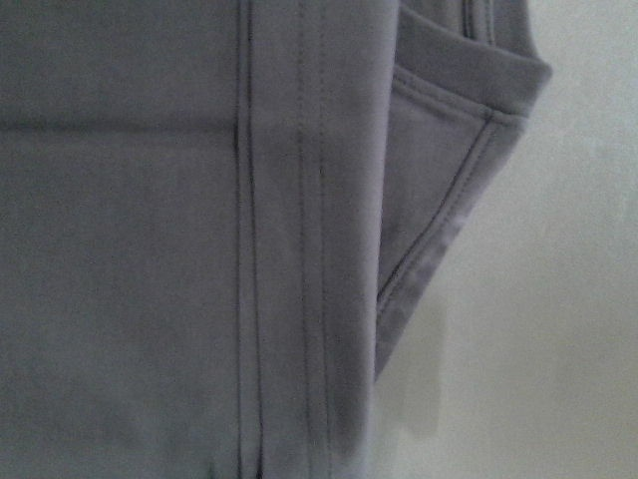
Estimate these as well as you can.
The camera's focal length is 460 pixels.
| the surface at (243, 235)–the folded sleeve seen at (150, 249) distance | 2.8 centimetres |
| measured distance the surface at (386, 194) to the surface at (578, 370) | 10.7 centimetres |
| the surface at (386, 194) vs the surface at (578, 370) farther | the surface at (578, 370) |
